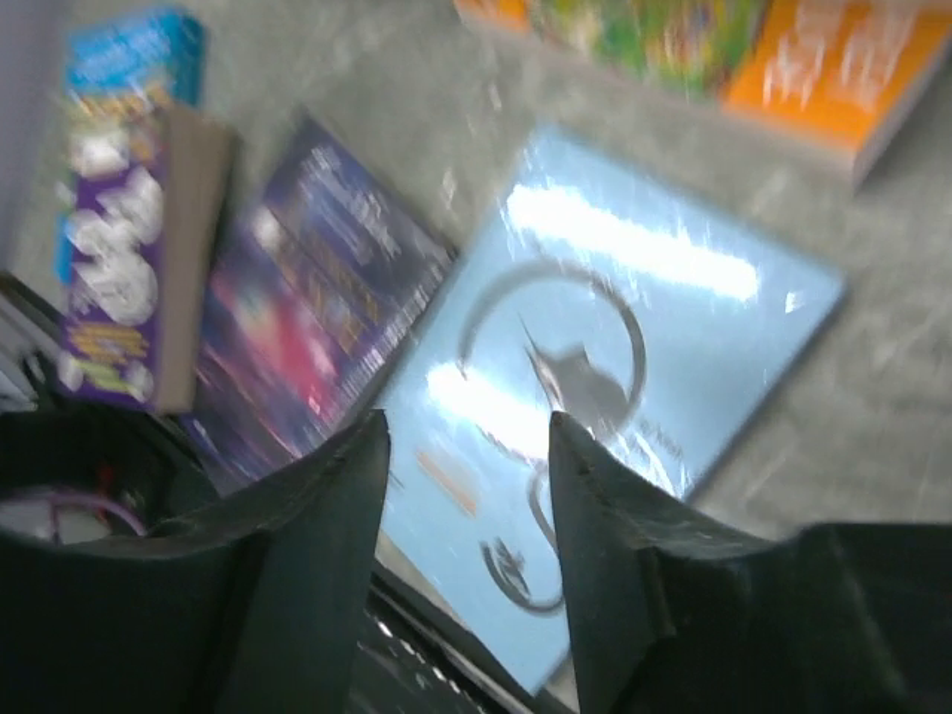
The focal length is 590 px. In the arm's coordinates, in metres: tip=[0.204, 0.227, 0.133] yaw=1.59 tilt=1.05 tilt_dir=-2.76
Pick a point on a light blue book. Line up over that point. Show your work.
Light blue book: at (610, 301)
Spot straight below the gripper: (622, 415)
Error right in the image ≈ -0.005 m
Error up in the image ≈ 0.048 m
Image right, in the arm's axes = (cos(yaw), sin(yaw)) = (cos(1.59), sin(1.59)) = (-0.019, 1.000)
Image up, in the arm's axes = (-sin(yaw), cos(yaw)) = (-1.000, -0.019)
Move = error right * image right + error up * image up = -0.005 * (-0.019, 1.000) + 0.048 * (-1.000, -0.019) = (-0.048, -0.006) m
Target = tip + move = (0.204, 0.227) + (-0.048, -0.006) = (0.156, 0.221) m
Distance to move = sqrt((-0.048)^2 + (-0.006)^2) = 0.048 m
Lined up before moving (within 0.02 m)? 0.048 >= 0.02, so no
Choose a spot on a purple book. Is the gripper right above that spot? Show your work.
Purple book: at (325, 274)
Spot straight below the gripper: (622, 415)
Error right in the image ≈ -0.168 m
Error up in the image ≈ 0.076 m
Image right, in the arm's axes = (cos(yaw), sin(yaw)) = (cos(1.59), sin(1.59)) = (-0.019, 1.000)
Image up, in the arm's axes = (-sin(yaw), cos(yaw)) = (-1.000, -0.019)
Move = error right * image right + error up * image up = -0.168 * (-0.019, 1.000) + 0.076 * (-1.000, -0.019) = (-0.073, -0.169) m
Target = tip + move = (0.204, 0.227) + (-0.073, -0.169) = (0.131, 0.058) m
Distance to move = sqrt((-0.073)^2 + (-0.169)^2) = 0.184 m
Lined up (within 0.02 m)? 0.184 >= 0.02, so no
